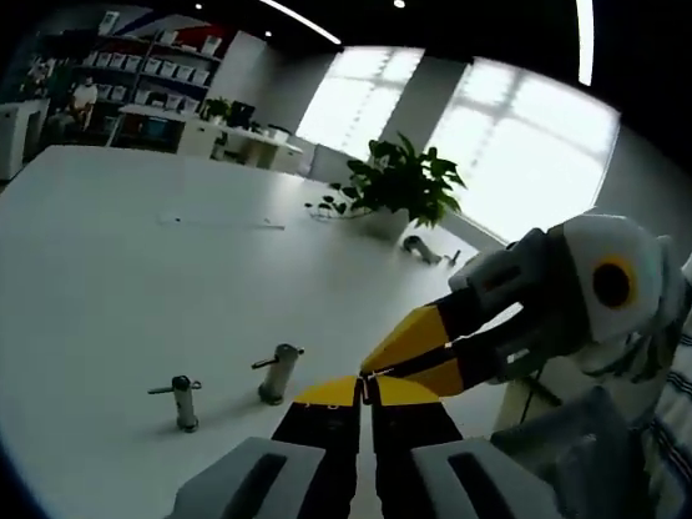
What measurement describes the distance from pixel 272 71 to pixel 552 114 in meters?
5.300

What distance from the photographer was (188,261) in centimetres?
34.0

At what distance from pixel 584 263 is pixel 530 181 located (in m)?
2.492

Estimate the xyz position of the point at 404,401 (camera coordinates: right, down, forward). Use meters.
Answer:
(0.021, 0.053, 0.087)

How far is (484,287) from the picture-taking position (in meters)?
0.125

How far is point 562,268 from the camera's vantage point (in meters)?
0.114

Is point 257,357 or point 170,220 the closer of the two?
point 257,357

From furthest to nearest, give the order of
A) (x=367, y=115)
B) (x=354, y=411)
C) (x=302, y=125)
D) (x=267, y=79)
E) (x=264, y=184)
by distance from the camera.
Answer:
(x=267, y=79) → (x=302, y=125) → (x=367, y=115) → (x=264, y=184) → (x=354, y=411)

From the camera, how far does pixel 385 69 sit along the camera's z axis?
2.980 metres

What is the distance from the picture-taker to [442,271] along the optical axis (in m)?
0.858

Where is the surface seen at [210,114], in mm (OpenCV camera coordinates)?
(-1696, -1775, 2583)

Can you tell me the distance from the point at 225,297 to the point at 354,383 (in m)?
0.263

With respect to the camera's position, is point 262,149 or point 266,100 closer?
point 262,149

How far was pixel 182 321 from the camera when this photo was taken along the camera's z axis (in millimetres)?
247

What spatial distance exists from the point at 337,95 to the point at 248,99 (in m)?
2.281

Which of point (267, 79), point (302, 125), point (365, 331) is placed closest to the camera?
point (365, 331)

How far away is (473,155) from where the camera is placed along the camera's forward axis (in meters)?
2.263

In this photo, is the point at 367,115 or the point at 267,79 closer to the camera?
the point at 367,115

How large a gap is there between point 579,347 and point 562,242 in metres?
0.069

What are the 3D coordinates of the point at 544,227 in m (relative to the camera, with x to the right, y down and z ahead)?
(1.751, -0.290, 1.857)

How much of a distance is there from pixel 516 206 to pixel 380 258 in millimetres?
2027

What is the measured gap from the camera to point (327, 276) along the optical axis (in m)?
0.490

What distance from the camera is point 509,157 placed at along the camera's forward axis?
202.8cm
